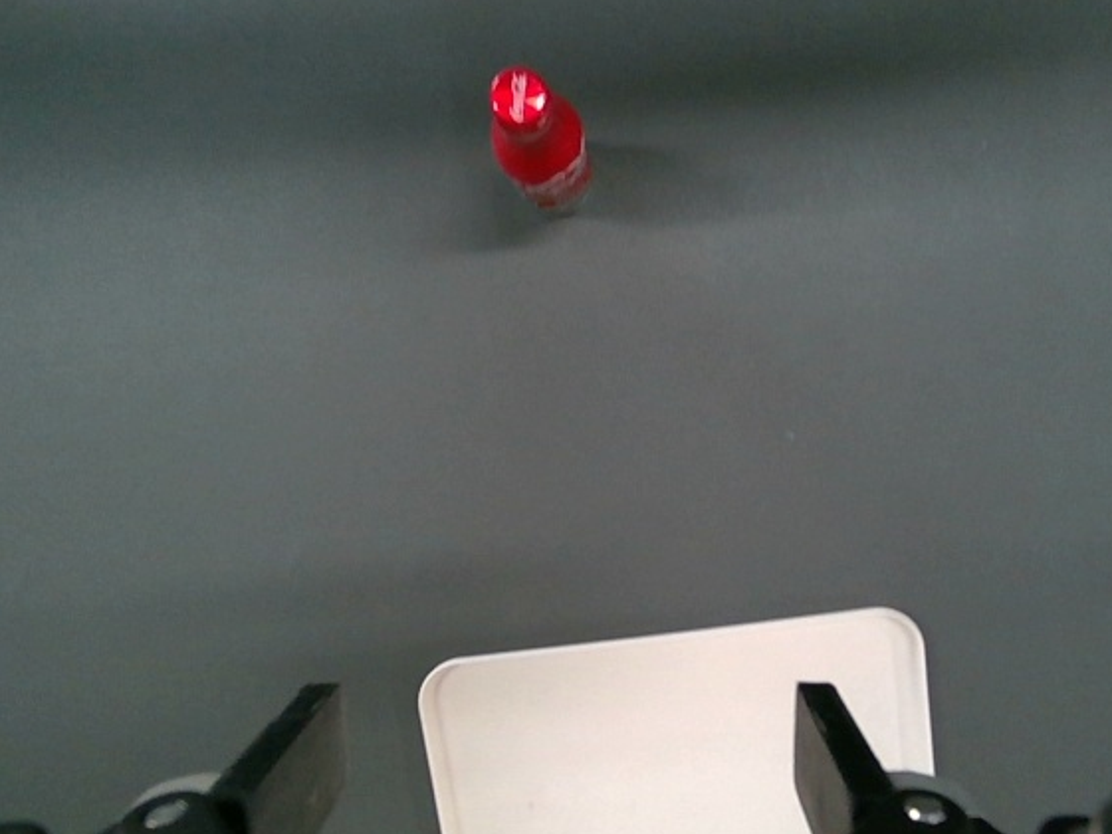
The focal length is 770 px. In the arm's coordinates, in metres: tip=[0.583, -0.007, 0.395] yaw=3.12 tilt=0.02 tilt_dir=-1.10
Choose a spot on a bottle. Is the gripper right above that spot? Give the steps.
Bottle: at (536, 127)
Where the gripper would land: (604, 447)
Error right in the picture: about -0.027 m
Error up in the picture: about 0.180 m
Picture right, in the arm's axes = (cos(yaw), sin(yaw)) = (cos(3.12), sin(3.12)) = (-1.000, 0.022)
Picture up, in the arm's axes = (-sin(yaw), cos(yaw)) = (-0.022, -1.000)
Move = error right * picture right + error up * picture up = -0.027 * (-1.000, 0.022) + 0.180 * (-0.022, -1.000) = (0.023, -0.181) m
Goal = tip + move = (0.583, -0.007) + (0.023, -0.181) = (0.606, -0.188) m
Length of the move = sqrt(0.023^2 + (-0.181)^2) = 0.182 m
Lined up (within 0.02 m)? 0.182 >= 0.02, so no
